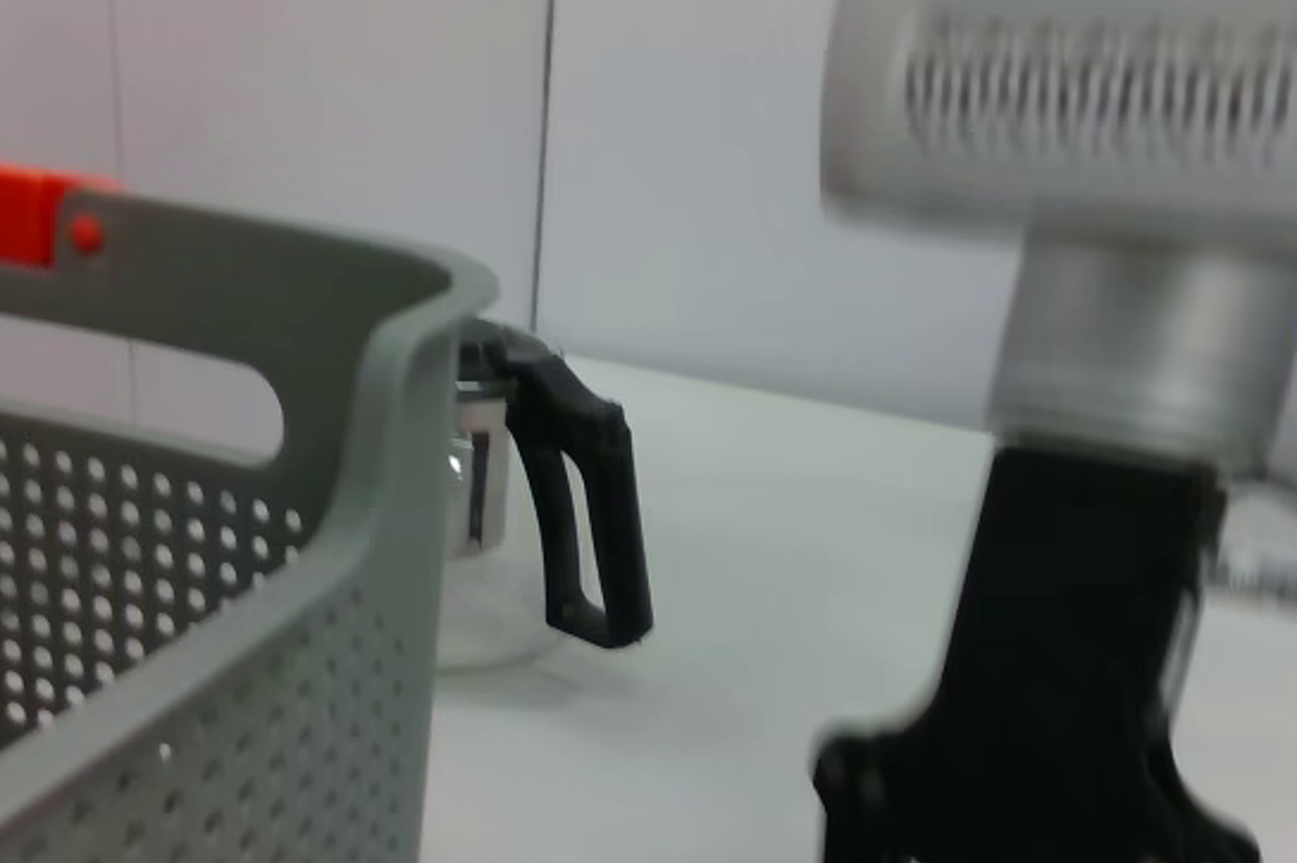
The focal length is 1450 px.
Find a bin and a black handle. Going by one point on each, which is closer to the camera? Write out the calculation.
Bin: pixel (151, 687), depth ~ 21.5 cm
Black handle: pixel (556, 535), depth ~ 53.2 cm
Compare the depths: 21.5 < 53.2
Answer: bin
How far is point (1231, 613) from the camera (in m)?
0.67
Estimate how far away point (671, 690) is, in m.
0.55
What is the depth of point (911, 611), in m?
0.64
